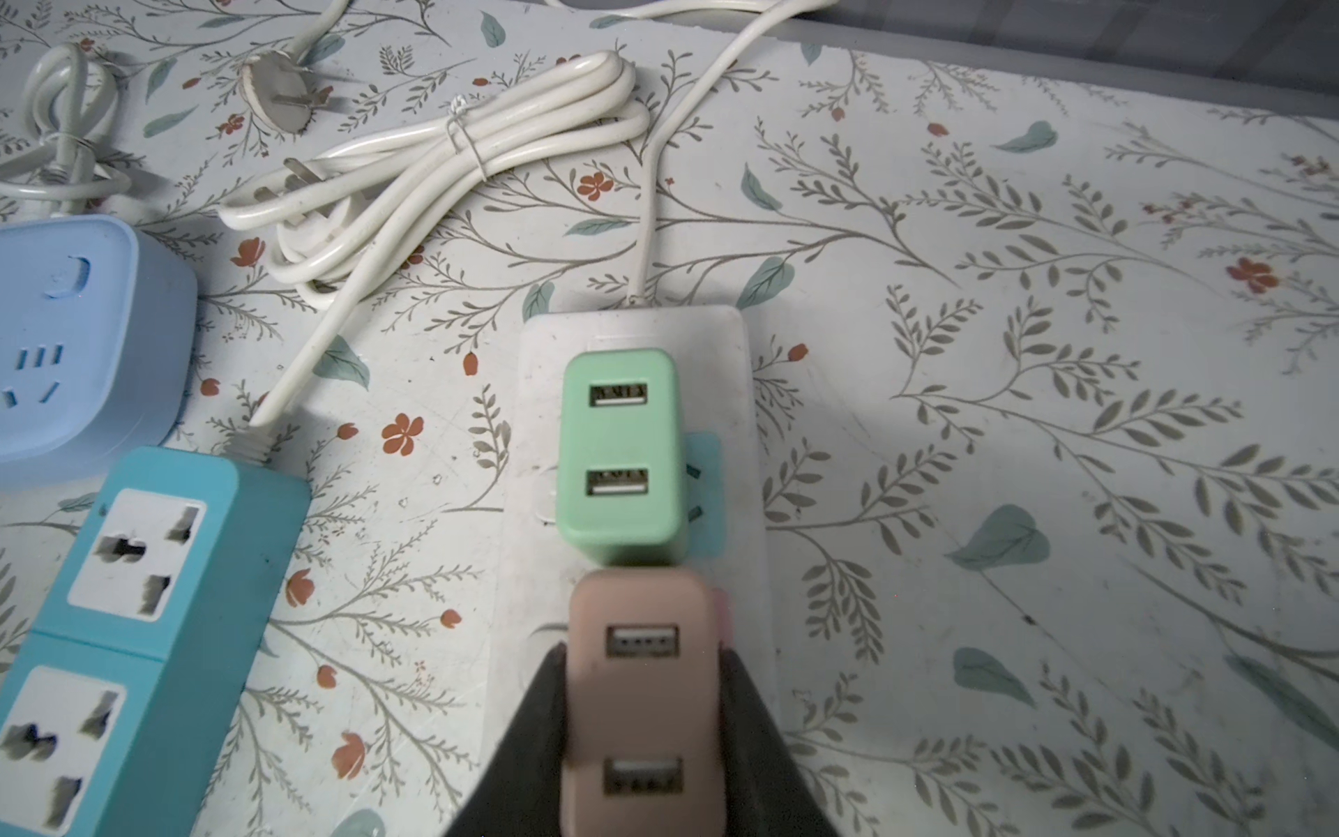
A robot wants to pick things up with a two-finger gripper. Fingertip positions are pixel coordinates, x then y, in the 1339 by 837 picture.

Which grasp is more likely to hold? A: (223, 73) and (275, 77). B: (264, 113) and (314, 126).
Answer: B

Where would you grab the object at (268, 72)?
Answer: [[271, 164], [319, 57]]

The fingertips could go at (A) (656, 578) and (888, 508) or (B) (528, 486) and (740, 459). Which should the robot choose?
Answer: B

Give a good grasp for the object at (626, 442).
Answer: [[547, 475], [725, 470]]

